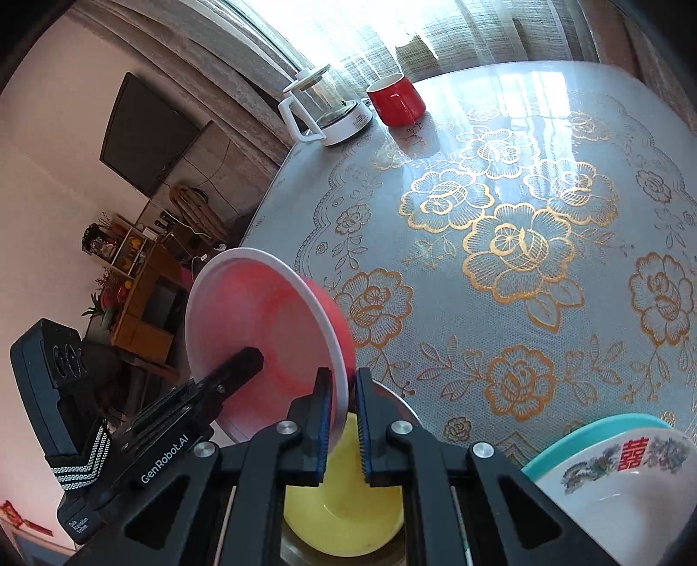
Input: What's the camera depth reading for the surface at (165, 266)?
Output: About 223.6 centimetres.
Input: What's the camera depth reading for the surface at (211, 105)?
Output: About 78.1 centimetres.
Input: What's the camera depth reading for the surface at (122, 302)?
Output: About 200.7 centimetres.
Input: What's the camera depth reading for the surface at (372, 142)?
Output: About 42.8 centimetres.
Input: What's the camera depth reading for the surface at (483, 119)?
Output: About 29.9 centimetres.
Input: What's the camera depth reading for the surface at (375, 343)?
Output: About 24.8 centimetres.
